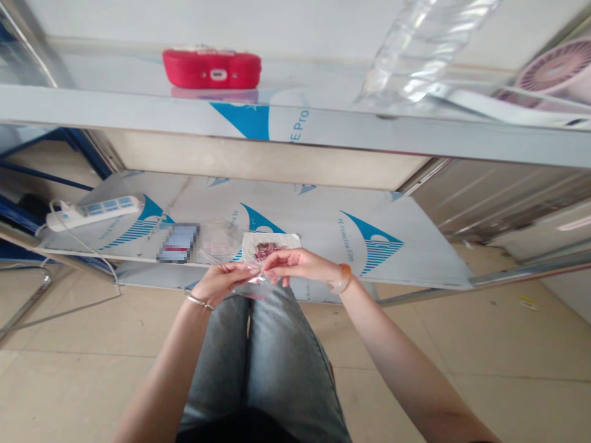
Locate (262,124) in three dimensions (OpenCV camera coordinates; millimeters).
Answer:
(-28, -107, 161)

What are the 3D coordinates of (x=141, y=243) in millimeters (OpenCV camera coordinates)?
(-419, 80, 457)

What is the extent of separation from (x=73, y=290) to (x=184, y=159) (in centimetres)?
94.5

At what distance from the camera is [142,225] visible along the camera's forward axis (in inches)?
19.63

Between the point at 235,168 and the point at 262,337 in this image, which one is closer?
the point at 262,337

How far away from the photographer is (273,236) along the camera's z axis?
0.59 m

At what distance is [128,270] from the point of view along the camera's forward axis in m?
0.71

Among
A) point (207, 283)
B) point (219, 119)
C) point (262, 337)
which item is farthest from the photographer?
point (262, 337)

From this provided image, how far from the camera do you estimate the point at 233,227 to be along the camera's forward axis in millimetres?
575

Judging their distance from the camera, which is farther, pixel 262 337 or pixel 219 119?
pixel 262 337

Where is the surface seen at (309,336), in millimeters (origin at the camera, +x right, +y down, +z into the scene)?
(25, 312, 417)

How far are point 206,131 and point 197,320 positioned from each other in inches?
12.60

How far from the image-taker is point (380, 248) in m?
0.65

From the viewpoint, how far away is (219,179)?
75.0 centimetres

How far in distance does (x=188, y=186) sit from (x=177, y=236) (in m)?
0.31

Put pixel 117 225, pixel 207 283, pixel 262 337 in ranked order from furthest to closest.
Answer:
pixel 117 225
pixel 262 337
pixel 207 283

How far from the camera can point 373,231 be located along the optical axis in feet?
2.29

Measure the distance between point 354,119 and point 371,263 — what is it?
520mm

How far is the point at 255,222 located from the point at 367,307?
412 millimetres

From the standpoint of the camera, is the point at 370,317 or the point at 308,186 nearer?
the point at 370,317

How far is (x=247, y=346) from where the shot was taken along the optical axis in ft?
1.29

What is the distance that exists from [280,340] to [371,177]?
75.7 centimetres

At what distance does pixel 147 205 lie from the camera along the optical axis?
56.0 centimetres
